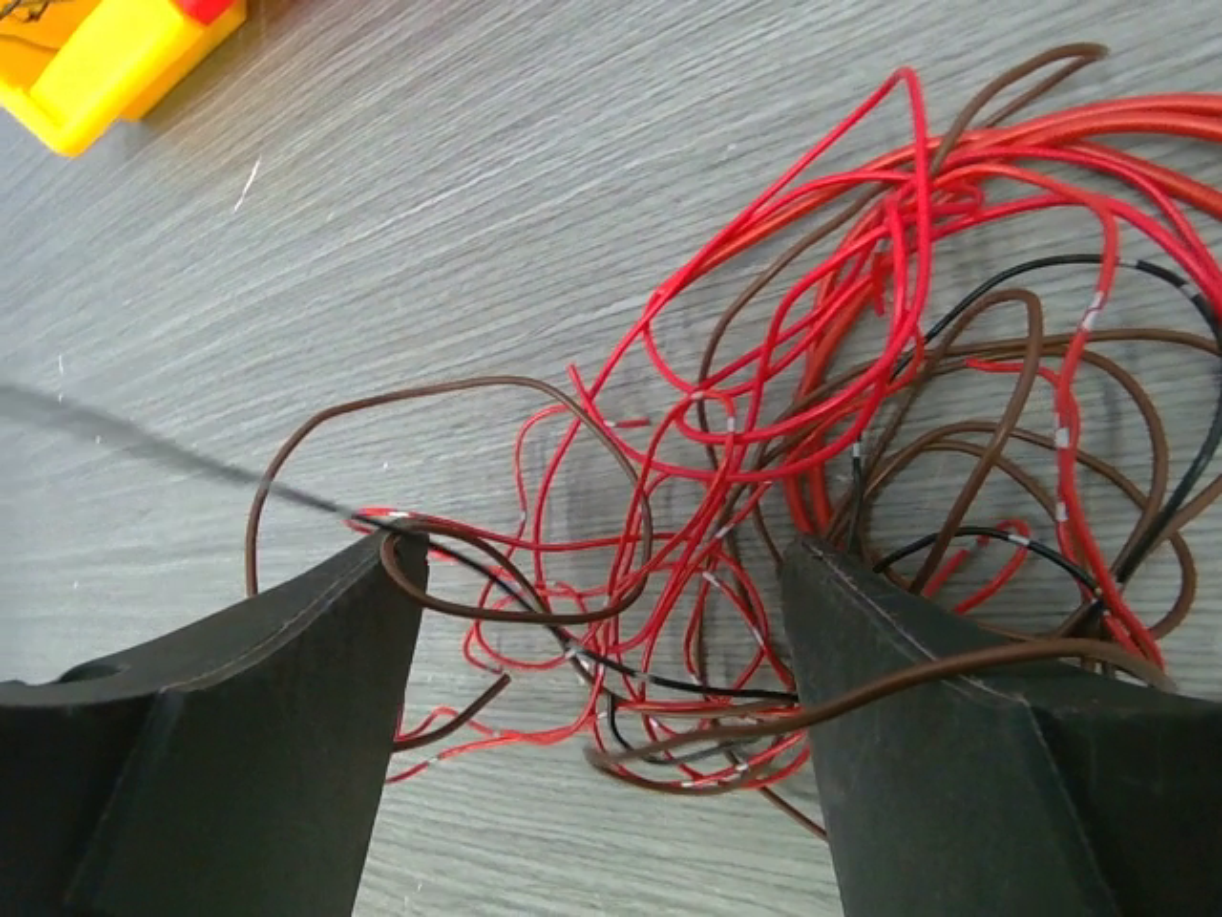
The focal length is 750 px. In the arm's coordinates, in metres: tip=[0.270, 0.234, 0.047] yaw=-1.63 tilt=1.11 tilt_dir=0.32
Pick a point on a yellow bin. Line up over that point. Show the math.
Yellow bin: pixel (86, 65)
Going straight down, the gripper lands at: (673, 547)
Offset right in the picture ~ -0.246 m
Offset up in the picture ~ 0.190 m
Picture right, in the arm's axes = (cos(yaw), sin(yaw)) = (cos(-1.63), sin(-1.63)) = (-0.059, -0.998)
Picture up, in the arm's axes = (-sin(yaw), cos(yaw)) = (0.998, -0.059)
Move = offset right * picture right + offset up * picture up = -0.246 * (-0.059, -0.998) + 0.190 * (0.998, -0.059) = (0.204, 0.234) m
Target = tip + move = (0.270, 0.234) + (0.204, 0.234) = (0.474, 0.468) m
Distance to move = sqrt(0.204**2 + 0.234**2) = 0.310 m
Lined up before the move (within 0.02 m)? 0.310 >= 0.02, so no
